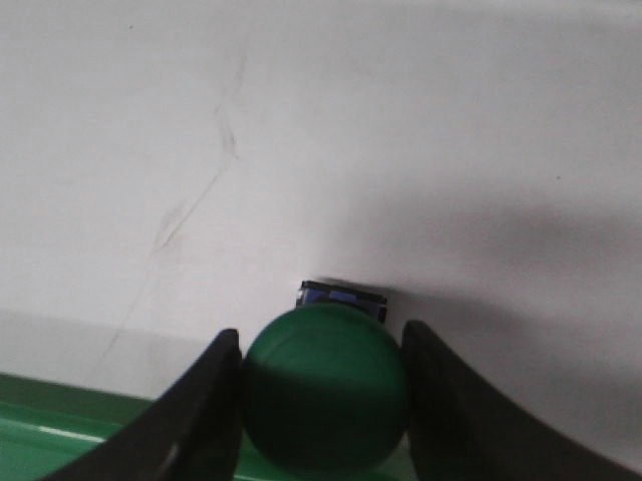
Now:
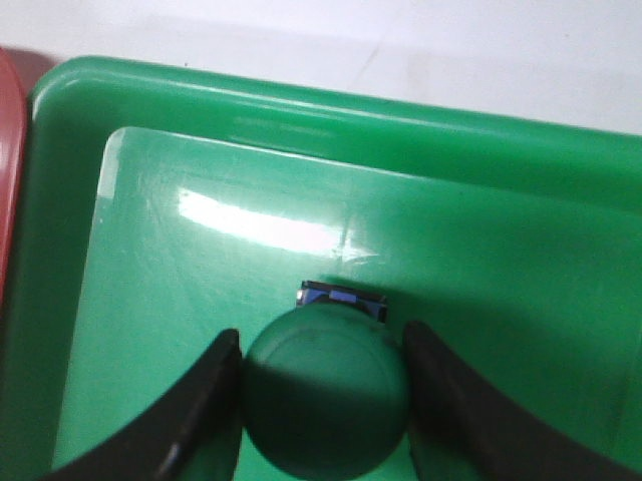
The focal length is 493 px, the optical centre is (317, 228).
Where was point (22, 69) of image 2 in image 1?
out of view
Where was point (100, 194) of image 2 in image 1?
out of view
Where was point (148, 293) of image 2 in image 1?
out of view
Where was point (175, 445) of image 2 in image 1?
on the gripper
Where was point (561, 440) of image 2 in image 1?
on the gripper
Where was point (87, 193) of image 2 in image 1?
out of view
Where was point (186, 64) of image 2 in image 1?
out of view
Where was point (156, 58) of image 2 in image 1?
out of view
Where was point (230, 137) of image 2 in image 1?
out of view
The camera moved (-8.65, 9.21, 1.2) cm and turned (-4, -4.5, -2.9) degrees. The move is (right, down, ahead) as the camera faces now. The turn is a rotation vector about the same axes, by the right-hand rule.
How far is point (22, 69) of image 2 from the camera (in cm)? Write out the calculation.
Match in image 1: out of view, so can't triangulate
Depth by eye: about 21.0 cm
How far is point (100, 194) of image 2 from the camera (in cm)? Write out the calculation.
Match in image 1: out of view, so can't triangulate
Depth by eye: about 20.5 cm
